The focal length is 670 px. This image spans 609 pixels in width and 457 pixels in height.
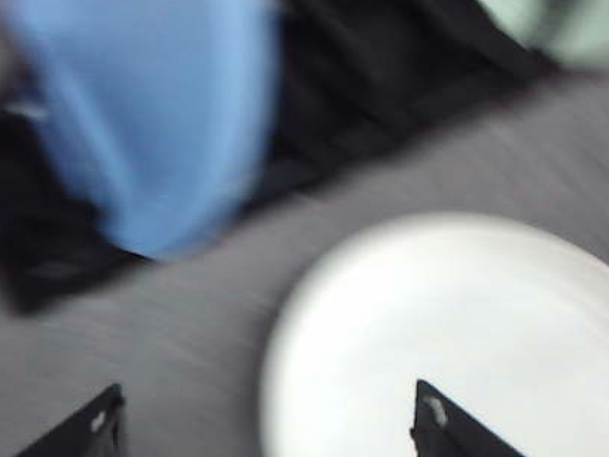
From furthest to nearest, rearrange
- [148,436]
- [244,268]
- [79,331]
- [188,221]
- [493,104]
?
[493,104]
[244,268]
[79,331]
[148,436]
[188,221]

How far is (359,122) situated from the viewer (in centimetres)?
35.3

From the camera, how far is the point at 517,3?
1.401 feet

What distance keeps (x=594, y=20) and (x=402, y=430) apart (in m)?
0.27

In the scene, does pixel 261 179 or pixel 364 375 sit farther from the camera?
pixel 261 179

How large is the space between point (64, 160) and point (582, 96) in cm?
31.4

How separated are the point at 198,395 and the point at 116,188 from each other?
108 mm

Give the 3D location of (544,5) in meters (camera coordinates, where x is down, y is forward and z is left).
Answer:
(-0.129, 0.402, -0.138)

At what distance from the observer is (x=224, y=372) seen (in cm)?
31.9

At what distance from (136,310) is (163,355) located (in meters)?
0.03

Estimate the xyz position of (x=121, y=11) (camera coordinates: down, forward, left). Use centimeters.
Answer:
(-10.3, 31.9, 8.7)

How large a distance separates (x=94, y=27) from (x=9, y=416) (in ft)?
0.64

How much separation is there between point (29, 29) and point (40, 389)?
0.19m

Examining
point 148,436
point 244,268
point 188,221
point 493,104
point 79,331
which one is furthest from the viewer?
point 493,104

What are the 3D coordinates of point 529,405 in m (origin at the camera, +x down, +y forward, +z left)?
(0.084, 0.325, -0.106)

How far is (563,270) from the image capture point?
358mm

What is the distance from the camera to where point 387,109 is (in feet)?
1.25

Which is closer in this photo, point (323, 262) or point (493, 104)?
point (323, 262)

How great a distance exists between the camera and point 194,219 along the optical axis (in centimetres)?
27.1

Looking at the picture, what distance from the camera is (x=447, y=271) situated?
0.35m

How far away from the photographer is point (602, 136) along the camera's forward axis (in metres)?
0.42

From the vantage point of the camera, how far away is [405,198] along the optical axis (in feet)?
1.26

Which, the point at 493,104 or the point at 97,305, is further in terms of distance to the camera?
the point at 493,104
